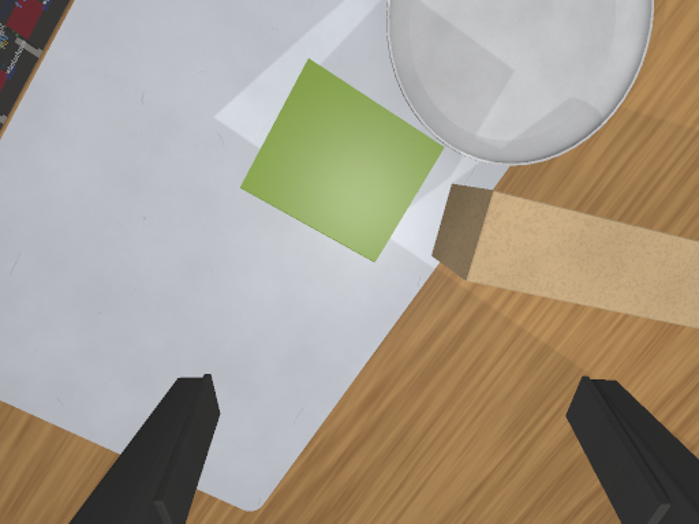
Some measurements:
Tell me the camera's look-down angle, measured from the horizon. 75 degrees
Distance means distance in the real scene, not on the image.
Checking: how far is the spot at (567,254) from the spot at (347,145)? 138 millimetres
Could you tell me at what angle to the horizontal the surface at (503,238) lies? 0 degrees
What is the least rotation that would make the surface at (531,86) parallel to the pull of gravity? 90 degrees
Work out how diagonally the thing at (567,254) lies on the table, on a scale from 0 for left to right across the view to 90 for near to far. 13 degrees
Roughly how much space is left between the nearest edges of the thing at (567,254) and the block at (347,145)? 33 millimetres
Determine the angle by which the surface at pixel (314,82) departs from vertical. 90 degrees
